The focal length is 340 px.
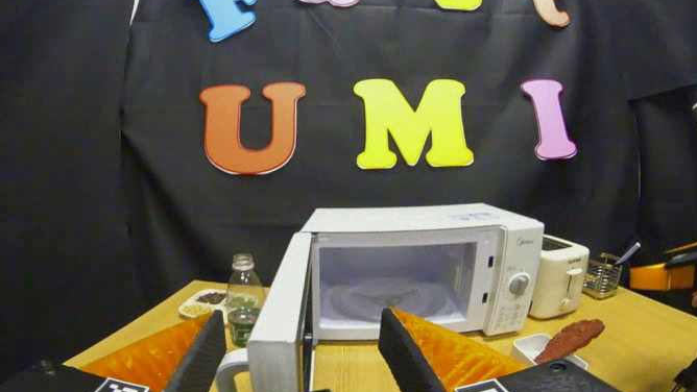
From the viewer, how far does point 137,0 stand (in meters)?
0.785

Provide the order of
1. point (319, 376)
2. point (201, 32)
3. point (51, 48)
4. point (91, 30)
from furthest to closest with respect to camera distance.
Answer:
point (201, 32)
point (91, 30)
point (51, 48)
point (319, 376)

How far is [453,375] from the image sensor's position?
3.64 inches

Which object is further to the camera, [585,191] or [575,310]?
[585,191]

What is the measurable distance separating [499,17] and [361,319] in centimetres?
110.1

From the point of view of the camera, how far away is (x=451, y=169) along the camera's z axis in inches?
36.64

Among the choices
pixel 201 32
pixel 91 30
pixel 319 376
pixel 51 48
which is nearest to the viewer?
pixel 319 376

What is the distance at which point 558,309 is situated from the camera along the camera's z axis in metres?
0.528

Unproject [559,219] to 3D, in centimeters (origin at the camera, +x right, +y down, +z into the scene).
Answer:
(67.7, 9.9, 91.2)

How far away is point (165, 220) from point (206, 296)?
13.20 inches

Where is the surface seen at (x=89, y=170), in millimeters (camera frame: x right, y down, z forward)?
(-670, -61, 675)

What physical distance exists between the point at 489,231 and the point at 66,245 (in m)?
0.919

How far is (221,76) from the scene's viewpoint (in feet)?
2.868

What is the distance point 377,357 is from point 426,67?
870 mm

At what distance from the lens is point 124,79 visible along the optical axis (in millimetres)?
798

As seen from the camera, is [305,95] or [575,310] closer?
[575,310]

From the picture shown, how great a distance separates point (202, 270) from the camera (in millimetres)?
889

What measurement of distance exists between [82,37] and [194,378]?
39.40 inches

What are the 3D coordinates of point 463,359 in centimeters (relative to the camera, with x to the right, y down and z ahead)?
(4.3, 6.8, 10.3)

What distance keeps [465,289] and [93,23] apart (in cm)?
117.4

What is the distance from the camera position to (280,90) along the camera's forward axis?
0.891 meters

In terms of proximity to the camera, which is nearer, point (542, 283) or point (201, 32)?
point (542, 283)

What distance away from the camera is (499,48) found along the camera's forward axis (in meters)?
0.902
